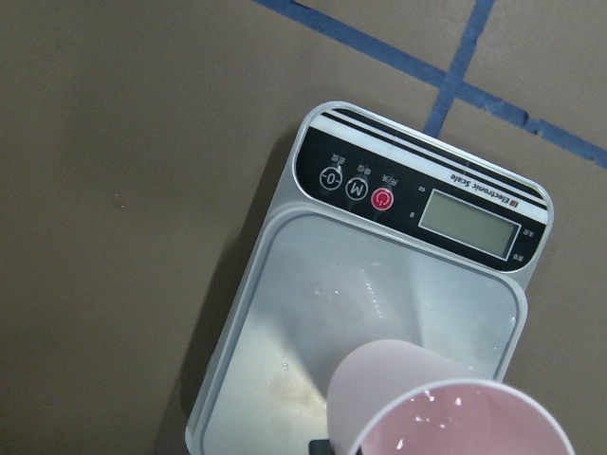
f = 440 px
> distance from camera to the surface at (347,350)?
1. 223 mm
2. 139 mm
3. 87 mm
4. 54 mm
1
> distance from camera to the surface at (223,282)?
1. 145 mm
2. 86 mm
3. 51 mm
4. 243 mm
4
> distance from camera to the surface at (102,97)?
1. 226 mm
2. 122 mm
1
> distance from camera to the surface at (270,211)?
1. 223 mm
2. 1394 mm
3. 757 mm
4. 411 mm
1
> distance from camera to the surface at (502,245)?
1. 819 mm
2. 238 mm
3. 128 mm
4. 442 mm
2
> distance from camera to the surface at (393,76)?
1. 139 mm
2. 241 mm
2
